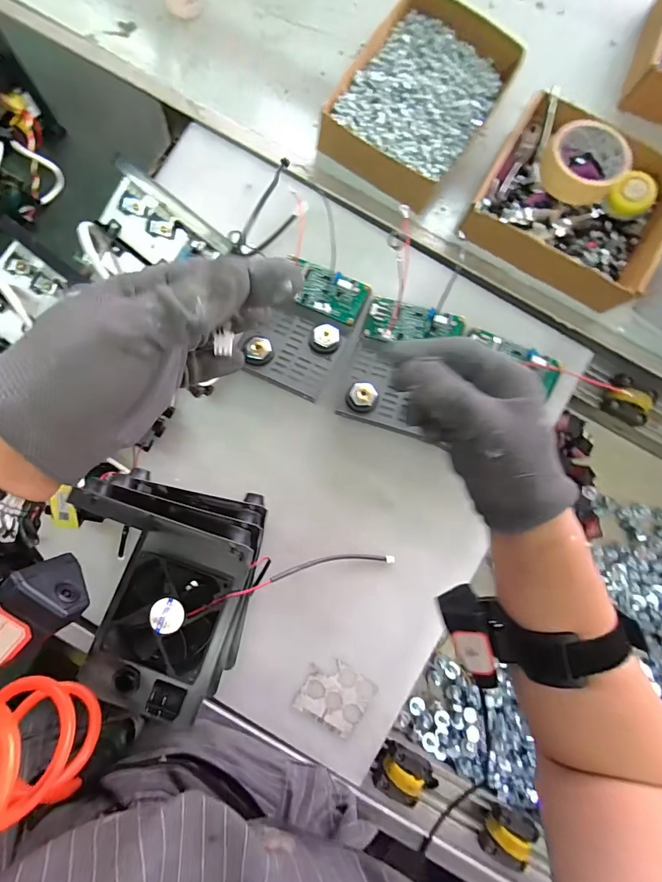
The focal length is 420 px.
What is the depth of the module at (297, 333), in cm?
49.6
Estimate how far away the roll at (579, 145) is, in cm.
50.2
